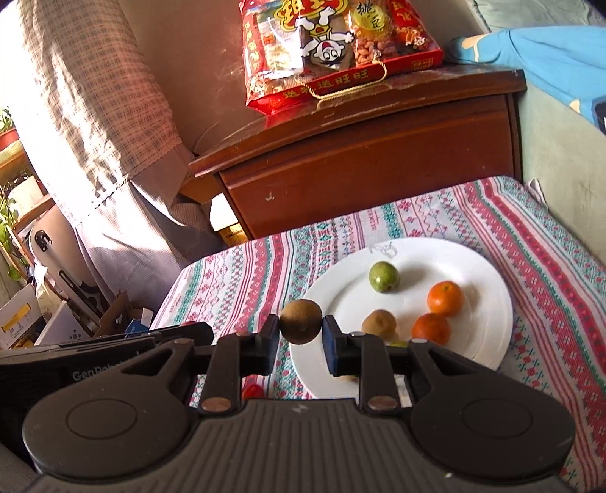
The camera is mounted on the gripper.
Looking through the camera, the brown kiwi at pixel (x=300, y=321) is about 13.7 cm away.
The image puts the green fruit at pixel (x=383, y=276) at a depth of 25.5 cm.
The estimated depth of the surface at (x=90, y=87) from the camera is 39.2 cm.
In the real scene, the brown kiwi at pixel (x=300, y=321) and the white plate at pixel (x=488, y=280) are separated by 18.7 cm, point to point.
